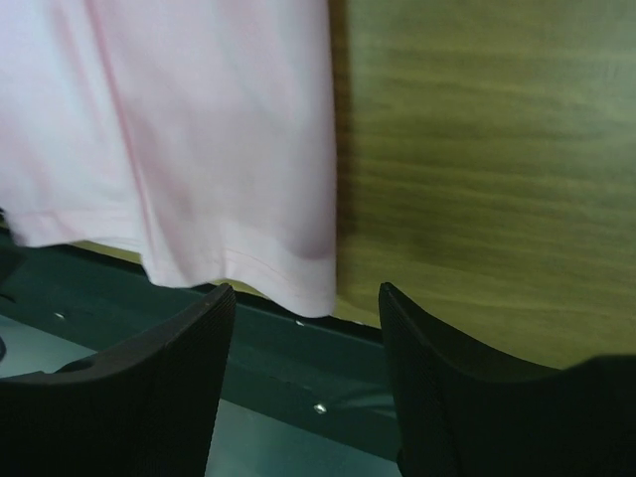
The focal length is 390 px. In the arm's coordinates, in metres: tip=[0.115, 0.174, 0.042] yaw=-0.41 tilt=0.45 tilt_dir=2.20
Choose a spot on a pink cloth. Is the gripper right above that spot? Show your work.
Pink cloth: pixel (166, 124)
Spot straight below the gripper: (328, 253)
Offset right in the image ≈ -0.074 m
Offset up in the image ≈ 0.047 m
Image right, in the arm's axes = (cos(yaw), sin(yaw)) = (cos(-0.41), sin(-0.41)) = (0.917, -0.399)
Image up, in the arm's axes = (-sin(yaw), cos(yaw)) = (0.399, 0.917)
Move = offset right × image right + offset up × image up = -0.074 × (0.917, -0.399) + 0.047 × (0.399, 0.917) = (-0.049, 0.073) m
Target = tip + move = (0.115, 0.174) + (-0.049, 0.073) = (0.066, 0.247) m
Distance to move = √((-0.049)² + 0.073²) = 0.088 m
Lined up (within 0.02 m)? 0.088 ≥ 0.02, so no
